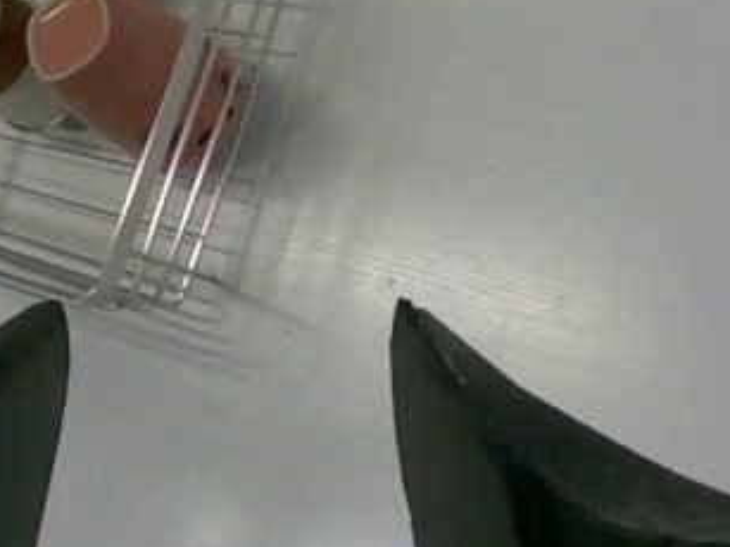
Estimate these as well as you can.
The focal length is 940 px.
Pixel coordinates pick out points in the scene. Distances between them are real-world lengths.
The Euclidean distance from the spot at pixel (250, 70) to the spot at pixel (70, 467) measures 26 centimeters.
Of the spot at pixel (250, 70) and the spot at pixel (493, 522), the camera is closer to the spot at pixel (493, 522).
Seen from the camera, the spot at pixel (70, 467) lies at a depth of 54 centimeters.
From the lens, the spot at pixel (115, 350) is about 55 centimeters away.
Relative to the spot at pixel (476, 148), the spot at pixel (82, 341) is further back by 8 centimeters.
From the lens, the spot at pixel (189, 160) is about 51 centimeters away.
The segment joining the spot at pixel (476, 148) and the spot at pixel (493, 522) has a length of 40 centimeters.
